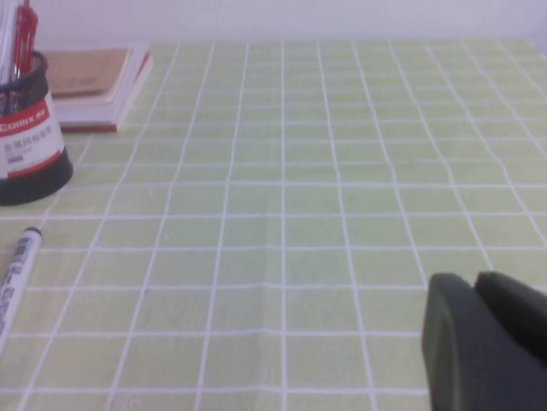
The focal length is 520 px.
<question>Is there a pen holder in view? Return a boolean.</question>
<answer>True</answer>
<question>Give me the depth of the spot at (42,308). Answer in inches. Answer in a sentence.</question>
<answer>I'd estimate 13.4 in.</answer>
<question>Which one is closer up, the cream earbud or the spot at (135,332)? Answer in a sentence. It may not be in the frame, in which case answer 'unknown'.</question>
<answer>unknown</answer>
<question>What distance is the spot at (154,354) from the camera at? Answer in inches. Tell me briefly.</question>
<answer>About 12.1 in.</answer>
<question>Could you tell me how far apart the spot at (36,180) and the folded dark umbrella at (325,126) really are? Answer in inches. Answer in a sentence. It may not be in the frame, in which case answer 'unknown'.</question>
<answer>unknown</answer>
